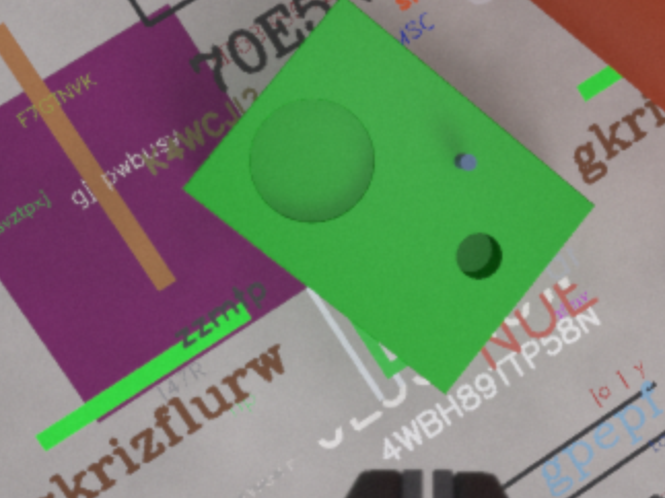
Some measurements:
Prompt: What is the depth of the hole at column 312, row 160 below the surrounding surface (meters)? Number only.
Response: 0.004

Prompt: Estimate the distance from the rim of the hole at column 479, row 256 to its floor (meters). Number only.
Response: 0.016

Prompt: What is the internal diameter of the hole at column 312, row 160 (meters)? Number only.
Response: 0.038

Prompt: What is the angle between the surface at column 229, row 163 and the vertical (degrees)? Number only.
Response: 90

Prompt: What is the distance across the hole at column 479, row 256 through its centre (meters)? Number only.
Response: 0.015

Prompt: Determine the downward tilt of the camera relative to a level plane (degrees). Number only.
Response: 82

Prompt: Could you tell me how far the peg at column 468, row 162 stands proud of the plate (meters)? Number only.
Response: 0.012

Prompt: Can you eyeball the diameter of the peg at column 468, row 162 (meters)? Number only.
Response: 0.005

